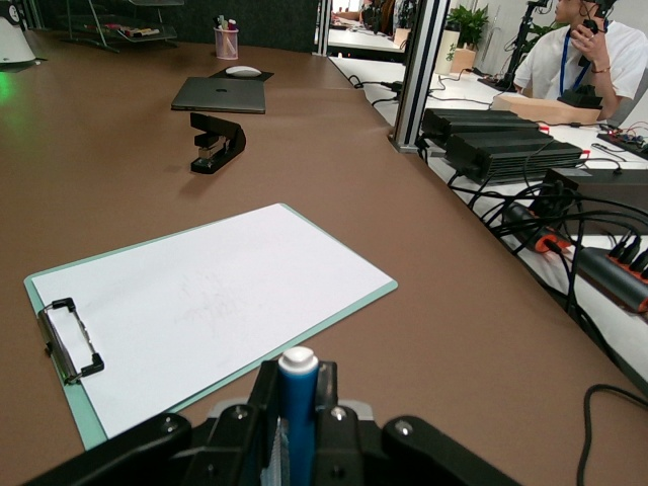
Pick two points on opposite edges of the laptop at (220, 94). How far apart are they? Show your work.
Real size ≈ 21.1 cm
Edges: (178, 93), (264, 96)
Apparent size = √((264 − 178)² + (96 − 93)²) = 86 px
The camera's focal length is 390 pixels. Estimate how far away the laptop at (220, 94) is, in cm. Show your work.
Depth = focal length × real size ÷ apparent size = 390 × 21.1 ÷ 86 = 95.7 cm
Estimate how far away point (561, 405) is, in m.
0.319
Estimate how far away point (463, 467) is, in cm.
9.5
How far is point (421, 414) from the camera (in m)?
0.298
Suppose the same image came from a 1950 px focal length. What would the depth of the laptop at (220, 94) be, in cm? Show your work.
Depth = focal length × real size ÷ apparent size = 1950 × 21.1 ÷ 86 = 478.4 cm
